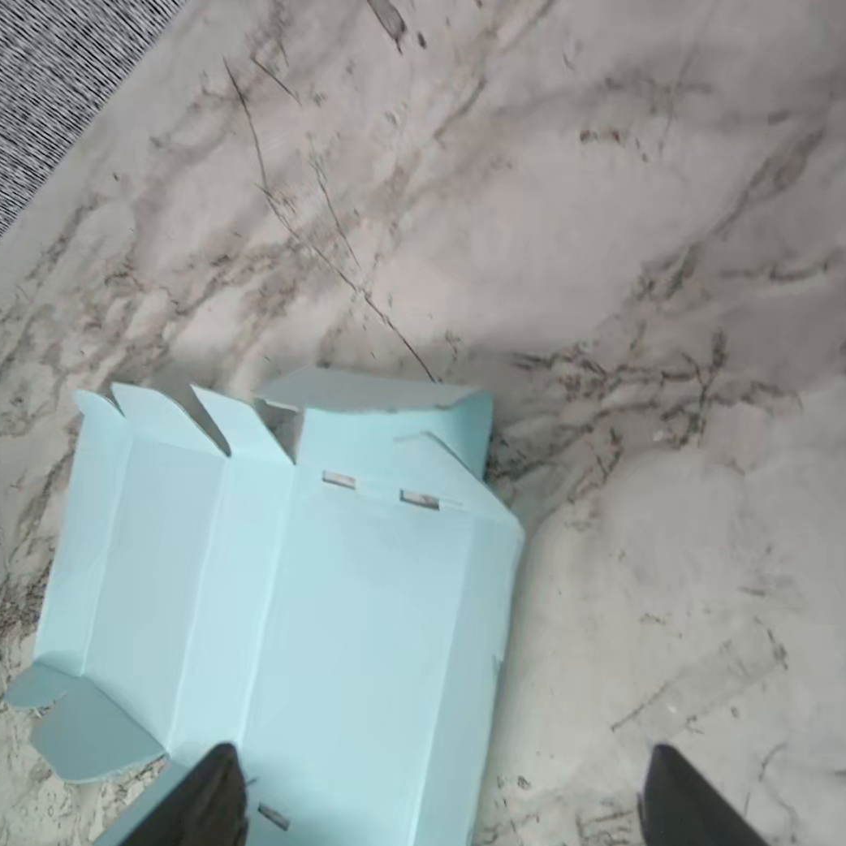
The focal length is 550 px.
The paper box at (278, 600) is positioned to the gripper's left.
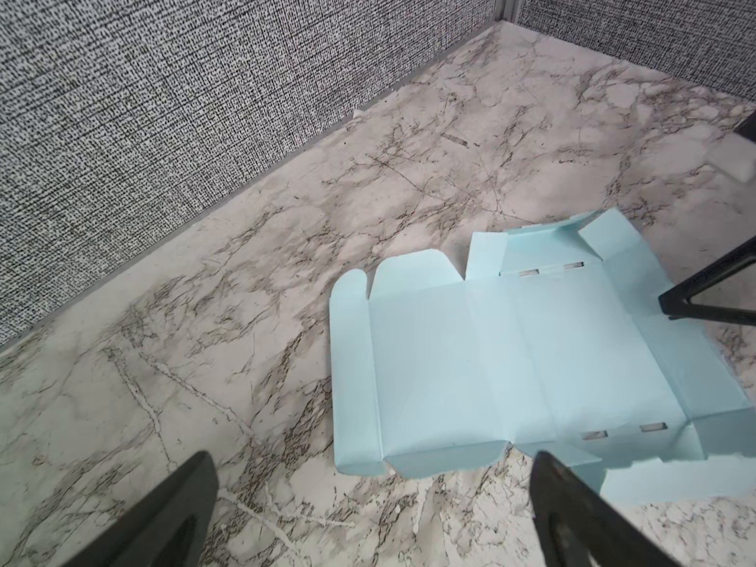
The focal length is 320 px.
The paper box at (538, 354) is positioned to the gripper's right.
